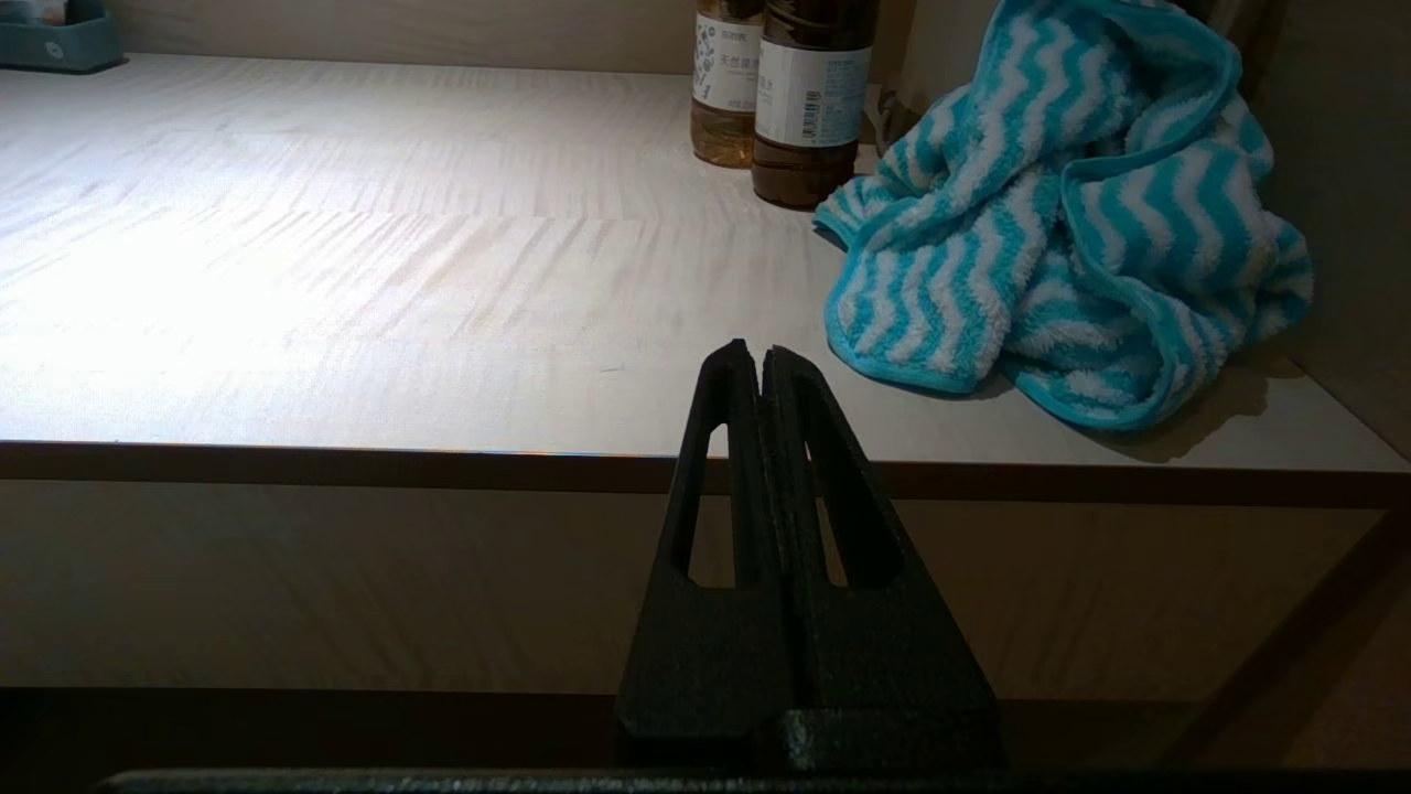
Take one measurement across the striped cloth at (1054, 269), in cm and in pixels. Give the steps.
Physical span ≈ 17.7 cm
Edges: (947, 391), (1239, 61)
Span in the image = √((1239 − 947)² + (391 − 61)²) = 441 px
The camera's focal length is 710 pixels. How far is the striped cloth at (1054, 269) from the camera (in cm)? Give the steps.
Distance from the camera = focal length × physical span ÷ span in the image = 710 × 17.7 ÷ 441 = 28.5 cm
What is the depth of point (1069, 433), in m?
0.286
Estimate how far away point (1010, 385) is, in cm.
31.1
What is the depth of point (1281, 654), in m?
0.345
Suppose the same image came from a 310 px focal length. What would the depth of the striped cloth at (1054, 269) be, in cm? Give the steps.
Distance from the camera = focal length × physical span ÷ span in the image = 310 × 17.7 ÷ 441 = 12.4 cm
